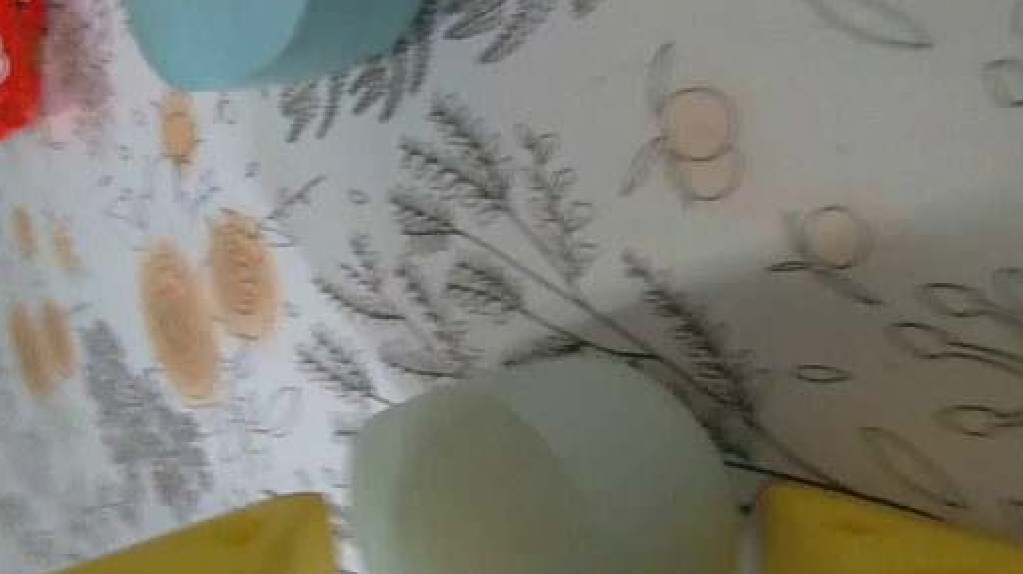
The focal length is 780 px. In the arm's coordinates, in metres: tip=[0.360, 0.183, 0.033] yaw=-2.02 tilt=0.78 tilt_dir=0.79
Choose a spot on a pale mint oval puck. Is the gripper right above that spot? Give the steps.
Pale mint oval puck: at (533, 545)
Spot straight below the gripper: (548, 531)
Error right in the image ≈ 0.008 m
Error up in the image ≈ 0.007 m
Image right, in the arm's axes = (cos(yaw), sin(yaw)) = (cos(-2.02), sin(-2.02)) = (-0.434, -0.901)
Image up, in the arm's axes = (-sin(yaw), cos(yaw)) = (0.901, -0.434)
Move = error right × image right + error up × image up = 0.008 × (-0.434, -0.901) + 0.007 × (0.901, -0.434) = (0.003, -0.010) m
Target = tip + move = (0.360, 0.183) + (0.003, -0.010) = (0.363, 0.173) m
Distance to move = √(0.003² + (-0.010)²) = 0.010 m
Lined up (within 0.02 m)? 0.010 < 0.02, so yes
